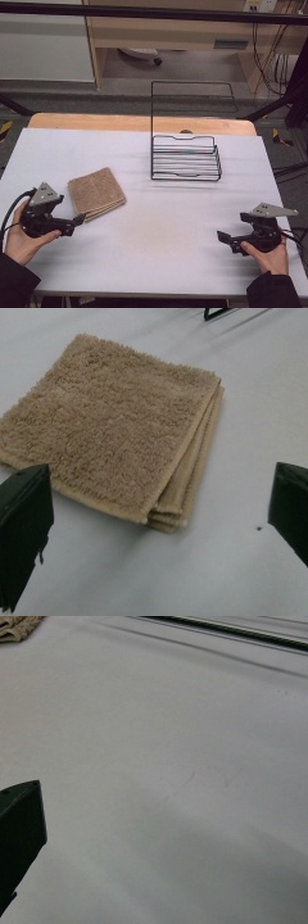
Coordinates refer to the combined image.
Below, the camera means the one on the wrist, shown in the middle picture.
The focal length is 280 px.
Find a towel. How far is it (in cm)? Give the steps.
Pixel: (109, 424)
Edges: (20, 400), (205, 457)
Size in the image = √((205 − 20)² + (457 − 400)²) = 194 px
True size ≈ 13.2 cm
Distance from the camera = focal length × true size / size in the image = 280 × 13.2 / 194 = 19.1 cm
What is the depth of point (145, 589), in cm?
14.5
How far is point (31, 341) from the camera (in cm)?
25.9
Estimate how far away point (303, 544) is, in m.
0.081
